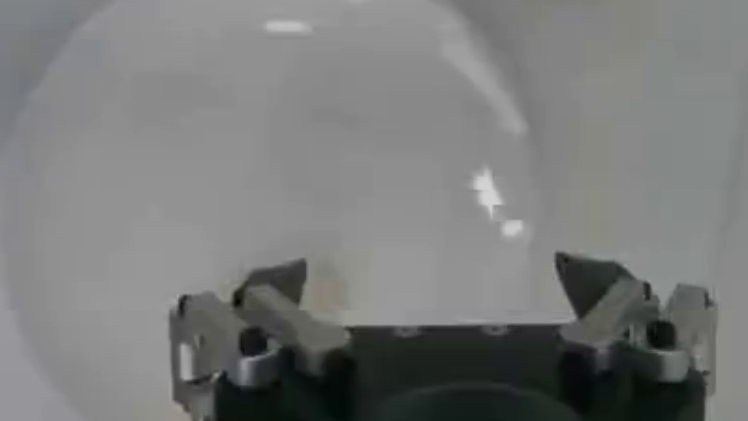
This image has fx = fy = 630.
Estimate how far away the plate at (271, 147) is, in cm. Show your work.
Actual size ≈ 29.7 cm
Edges: (10, 253), (515, 96)
Apparent size = √((515 − 10)² + (253 − 96)²) = 529 px
Depth = focal length × actual size ÷ apparent size = 630 × 29.7 ÷ 529 = 35.4 cm
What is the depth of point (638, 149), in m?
0.456
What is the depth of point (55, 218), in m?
0.332
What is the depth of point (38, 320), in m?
0.328
